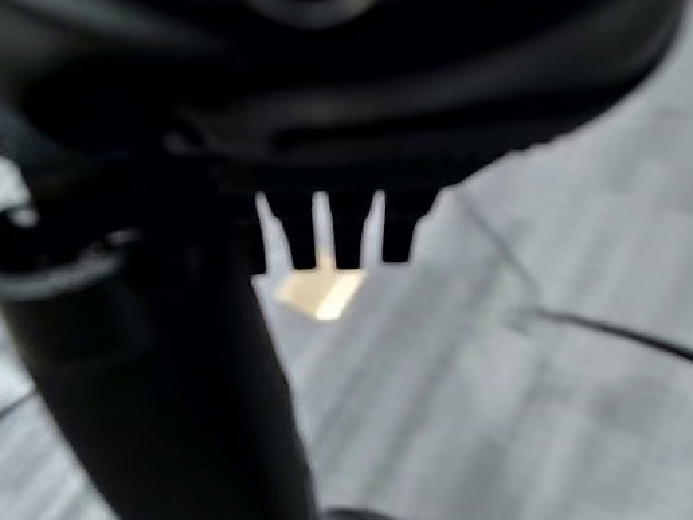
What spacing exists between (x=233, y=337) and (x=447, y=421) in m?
0.636

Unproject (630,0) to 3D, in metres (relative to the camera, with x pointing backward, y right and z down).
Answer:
(-0.048, 0.033, -0.031)

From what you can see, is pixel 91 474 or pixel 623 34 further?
pixel 91 474

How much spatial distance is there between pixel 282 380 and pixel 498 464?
0.618 meters

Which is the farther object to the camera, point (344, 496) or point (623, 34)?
point (344, 496)

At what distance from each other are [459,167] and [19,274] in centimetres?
7.1

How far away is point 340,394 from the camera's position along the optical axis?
686 millimetres

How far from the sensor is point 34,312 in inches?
2.22

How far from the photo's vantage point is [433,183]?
78mm

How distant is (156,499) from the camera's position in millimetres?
76

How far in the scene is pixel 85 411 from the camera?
0.066 m

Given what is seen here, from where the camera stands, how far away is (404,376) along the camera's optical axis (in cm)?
68.0

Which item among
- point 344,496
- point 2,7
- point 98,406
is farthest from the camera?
point 344,496

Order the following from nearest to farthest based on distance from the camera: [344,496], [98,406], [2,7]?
[2,7] < [98,406] < [344,496]

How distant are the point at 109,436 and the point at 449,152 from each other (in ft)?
0.243

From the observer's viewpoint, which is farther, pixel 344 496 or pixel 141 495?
pixel 344 496

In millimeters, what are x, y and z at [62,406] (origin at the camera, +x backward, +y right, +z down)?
(-66, -47, 24)

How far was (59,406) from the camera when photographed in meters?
0.066

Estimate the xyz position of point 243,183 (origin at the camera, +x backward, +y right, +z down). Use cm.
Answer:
(-7.0, -1.8, -1.3)

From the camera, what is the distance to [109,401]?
6.5 cm

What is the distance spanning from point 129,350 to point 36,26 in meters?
0.044

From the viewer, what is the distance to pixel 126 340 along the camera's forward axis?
0.202ft

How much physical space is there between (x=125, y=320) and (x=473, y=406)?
0.663 metres
